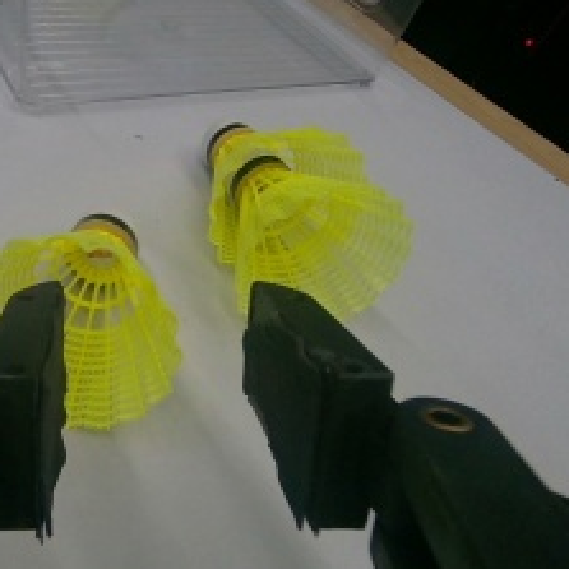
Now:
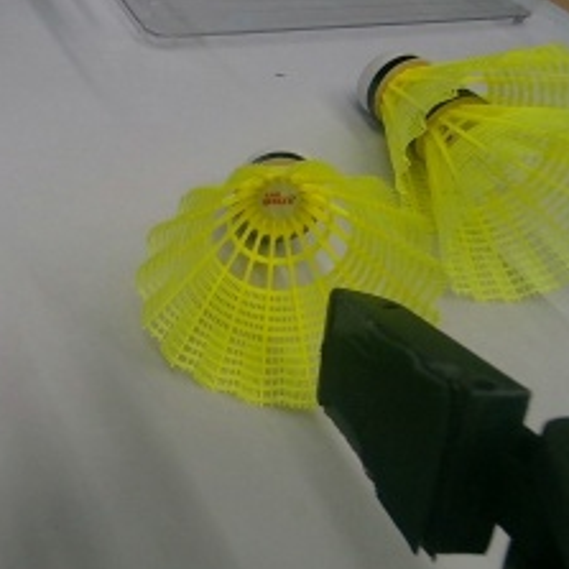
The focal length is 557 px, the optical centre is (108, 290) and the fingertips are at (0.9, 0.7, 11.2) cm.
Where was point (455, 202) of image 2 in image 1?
[256, 252]
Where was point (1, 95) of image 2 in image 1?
out of view
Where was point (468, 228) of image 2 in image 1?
[268, 271]
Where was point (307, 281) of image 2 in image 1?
[117, 323]
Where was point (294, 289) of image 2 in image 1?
[107, 329]
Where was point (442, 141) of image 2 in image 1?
[249, 200]
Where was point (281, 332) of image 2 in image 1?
[92, 366]
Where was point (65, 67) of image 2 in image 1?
out of view
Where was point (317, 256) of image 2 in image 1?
[125, 302]
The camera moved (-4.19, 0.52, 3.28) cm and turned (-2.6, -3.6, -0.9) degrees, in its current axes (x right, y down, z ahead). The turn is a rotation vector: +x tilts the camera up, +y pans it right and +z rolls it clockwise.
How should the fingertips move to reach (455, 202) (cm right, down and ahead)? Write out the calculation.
Match in image 1: (256, 252)
Lens distortion: small
With the camera's turn undone = (256, 252) rotated by (2.6, 3.6, 0.9) degrees = (296, 228)
Shift in x = 296 − 455 = -159 px
Pixels from centre = 296 − 108 = 188 px
Depth = (focal length × move right − pixels from centre × move ahead) ÷ shift = (557 × (-4.19) − 188 × 3.28) ÷ (-159) = (-2333.83 − 616.64) ÷ (-159) = -2950.47 ÷ (-159) = 18.6 cm
Right of the camera = (x − centre x) × depth ÷ focal length = (455 − 108) × 18.6 ÷ 557 = 11.6 cm
Down from the camera = (y − centre y) × depth ÷ focal length = (202 − 290) × 18.6 ÷ 557 = -2.9 cm
From the fingertips = (right, down, depth) − fingertips = (11.6, -2.9, 18.6) − (0.9, 0.7, 11.2) = (10.7, -3.6, 7.4) cm
Is that point where the fingertips would close? no
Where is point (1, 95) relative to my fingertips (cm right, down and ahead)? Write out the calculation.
Match in image 1: out of view, so can't triangulate
Depth by eye ≈ 20.5 cm
Right of the camera = (x − centre x) × depth ÷ focal length = (1 − 108) × 20.5 ÷ 557 = -3.9 cm
Down from the camera = (y − centre y) × depth ÷ focal length = (95 − 290) × 20.5 ÷ 557 = -7.2 cm
From the fingertips = (right, down, depth) − fingertips = (-3.9, -7.2, 20.5) − (0.9, 0.7, 11.2) = (-4.8, -7.9, 9.3) cm
Is that point where the fingertips would close? no
